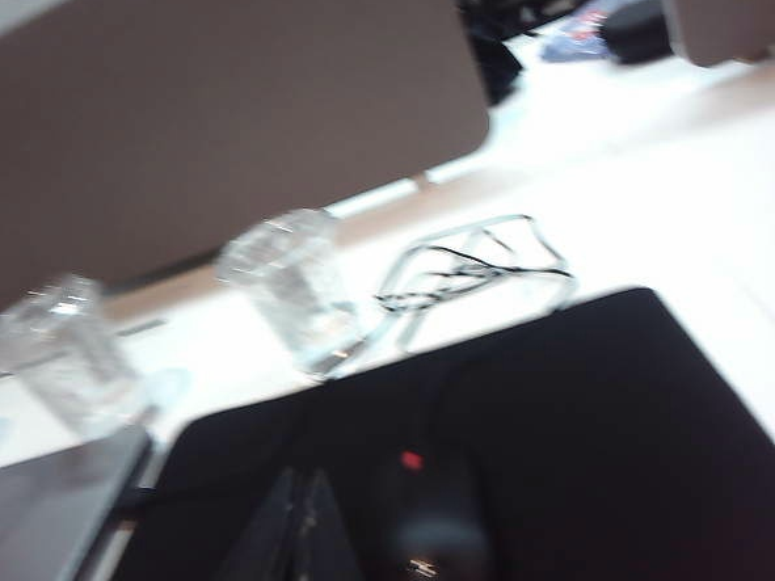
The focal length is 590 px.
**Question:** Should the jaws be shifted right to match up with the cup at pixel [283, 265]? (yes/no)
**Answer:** No.

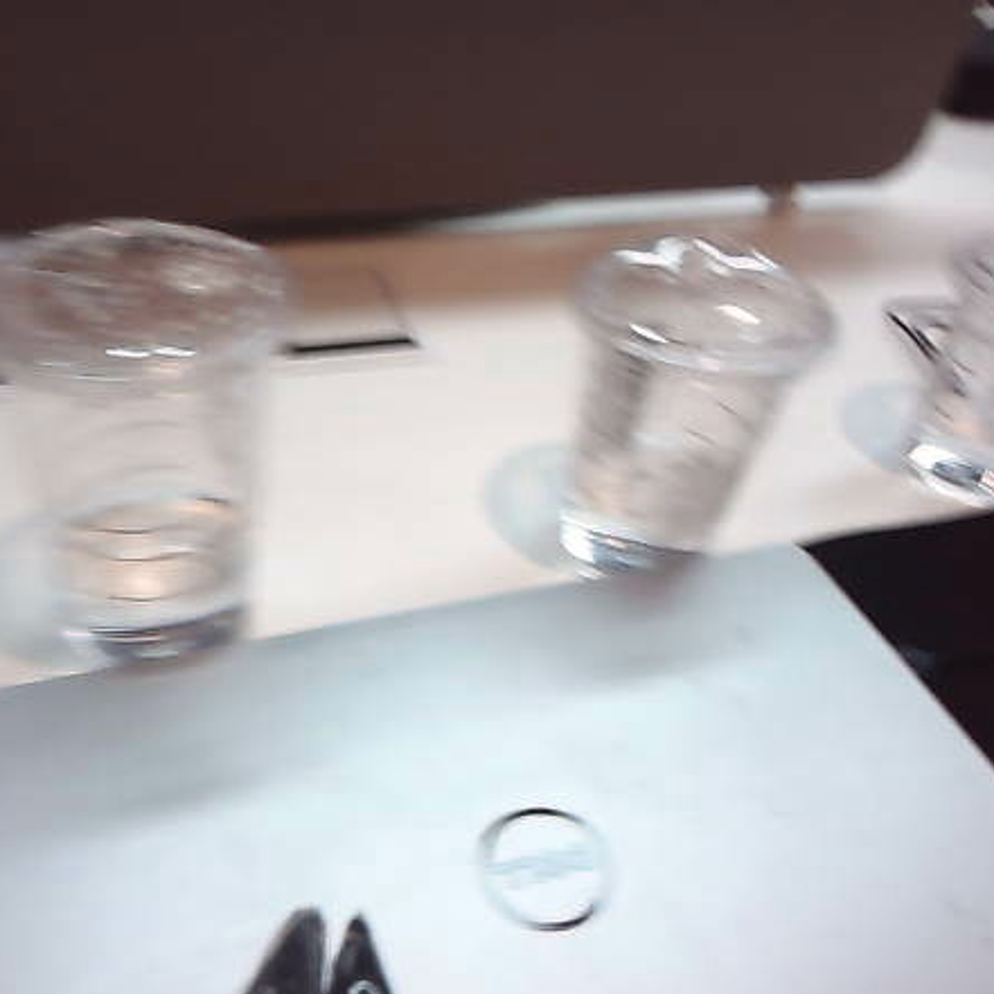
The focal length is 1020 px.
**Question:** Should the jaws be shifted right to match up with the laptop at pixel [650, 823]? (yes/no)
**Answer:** Yes.

